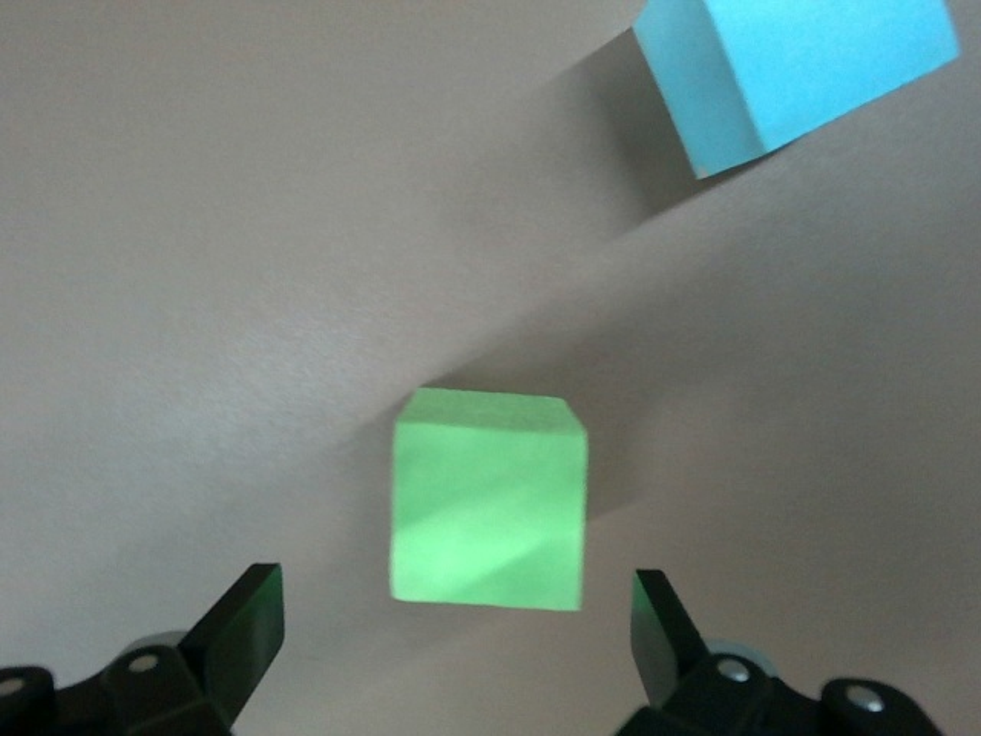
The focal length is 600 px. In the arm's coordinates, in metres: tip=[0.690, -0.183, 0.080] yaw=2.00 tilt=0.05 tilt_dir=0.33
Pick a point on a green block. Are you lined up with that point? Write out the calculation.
Green block: pixel (488, 505)
Spot straight below the gripper: (463, 560)
Error right in the image: about 0.008 m
Error up in the image: about 0.018 m
Image right, in the arm's axes = (cos(yaw), sin(yaw)) = (cos(2.00), sin(2.00)) = (-0.416, 0.909)
Image up, in the arm's axes = (-sin(yaw), cos(yaw)) = (-0.909, -0.416)
Move = error right * image right + error up * image up = 0.008 * (-0.416, 0.909) + 0.018 * (-0.909, -0.416) = (-0.020, 0.000) m
New position = tip + move = (0.690, -0.183) + (-0.020, 0.000) = (0.670, -0.183) m
Distance to move = sqrt((-0.020)^2 + 0.000^2) = 0.02000 m
Lined up (within 0.02 m)? 0.02000 >= 0.02, so no
